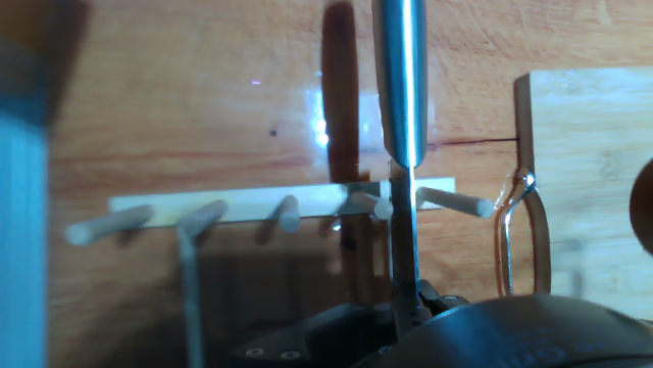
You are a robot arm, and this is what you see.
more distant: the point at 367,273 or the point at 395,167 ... the point at 367,273
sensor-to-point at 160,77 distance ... 29.1 cm
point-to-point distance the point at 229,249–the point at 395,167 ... 14.0 cm
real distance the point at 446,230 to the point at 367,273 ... 6.1 cm
